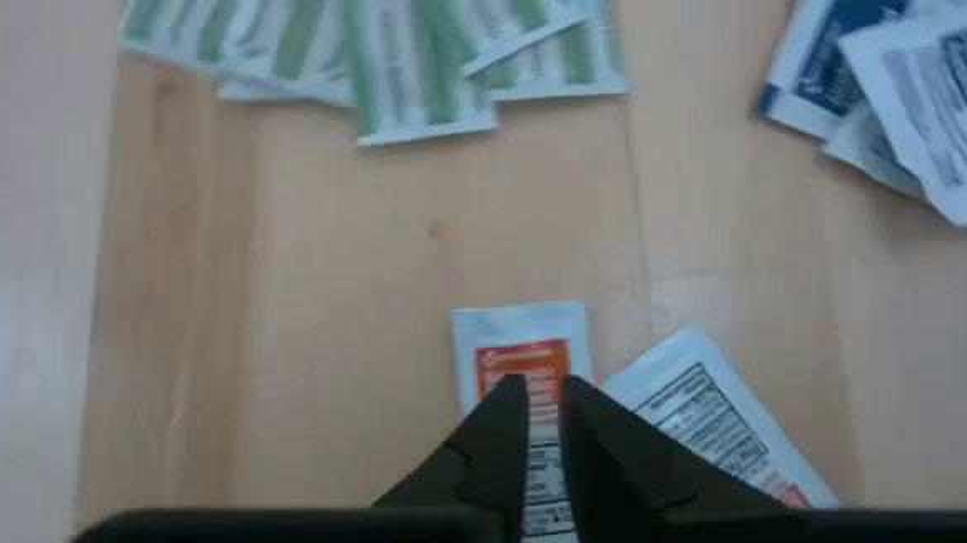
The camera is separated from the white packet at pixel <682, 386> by 12 cm.
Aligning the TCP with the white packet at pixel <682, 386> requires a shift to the right.
